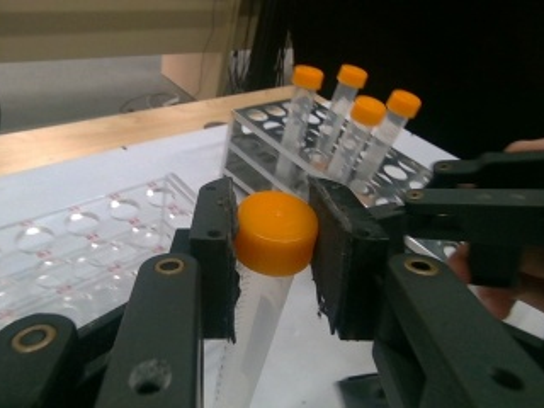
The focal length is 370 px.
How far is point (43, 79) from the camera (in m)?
2.036
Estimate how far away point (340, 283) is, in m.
0.075
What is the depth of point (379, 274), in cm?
7.4
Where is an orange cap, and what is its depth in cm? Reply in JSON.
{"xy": [369, 107], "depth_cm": 23.1}
